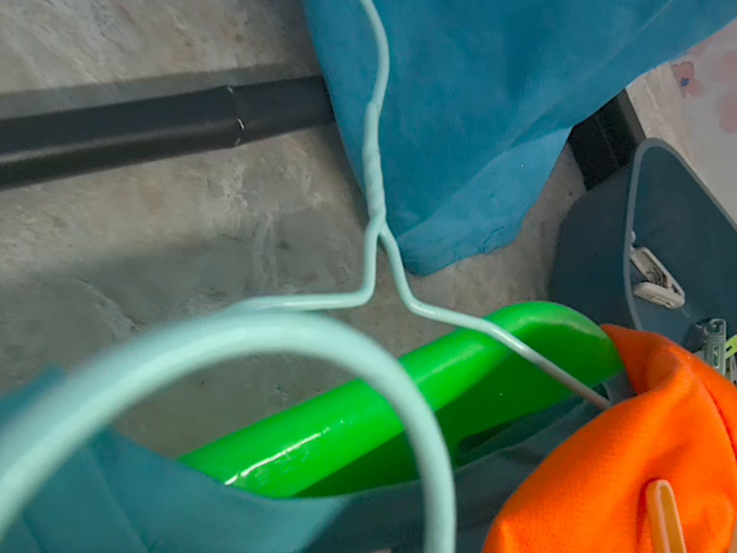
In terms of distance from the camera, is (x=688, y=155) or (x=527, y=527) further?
(x=688, y=155)

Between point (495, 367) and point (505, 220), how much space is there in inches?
5.93

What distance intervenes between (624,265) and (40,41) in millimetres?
274

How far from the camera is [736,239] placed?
428 mm

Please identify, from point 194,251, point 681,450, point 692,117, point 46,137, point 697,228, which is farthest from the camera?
point 692,117

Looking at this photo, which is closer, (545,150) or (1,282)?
(1,282)

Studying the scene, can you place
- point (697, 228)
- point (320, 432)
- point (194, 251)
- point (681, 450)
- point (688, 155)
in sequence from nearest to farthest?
point (320, 432), point (681, 450), point (194, 251), point (697, 228), point (688, 155)

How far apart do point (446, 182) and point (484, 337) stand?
0.10m

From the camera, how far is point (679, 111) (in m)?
0.59

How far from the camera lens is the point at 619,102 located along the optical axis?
1.419 ft

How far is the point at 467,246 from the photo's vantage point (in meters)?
0.32

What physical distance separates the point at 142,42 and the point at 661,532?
0.858 ft

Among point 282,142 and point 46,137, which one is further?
point 282,142

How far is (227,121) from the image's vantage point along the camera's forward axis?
0.816 feet

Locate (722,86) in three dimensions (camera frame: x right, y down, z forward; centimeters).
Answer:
(37.1, -18.1, 63.9)

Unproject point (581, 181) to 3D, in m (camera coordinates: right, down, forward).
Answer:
(0.157, -0.062, 0.448)

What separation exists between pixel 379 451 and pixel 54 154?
0.14 m

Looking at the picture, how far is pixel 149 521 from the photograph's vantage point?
0.11 meters

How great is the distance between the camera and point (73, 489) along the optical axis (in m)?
0.10

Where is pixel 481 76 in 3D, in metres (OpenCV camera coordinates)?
(0.044, -0.069, 0.242)

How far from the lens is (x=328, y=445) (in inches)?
5.74

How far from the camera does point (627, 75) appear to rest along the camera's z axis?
0.25 m

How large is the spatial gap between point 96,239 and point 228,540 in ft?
0.47
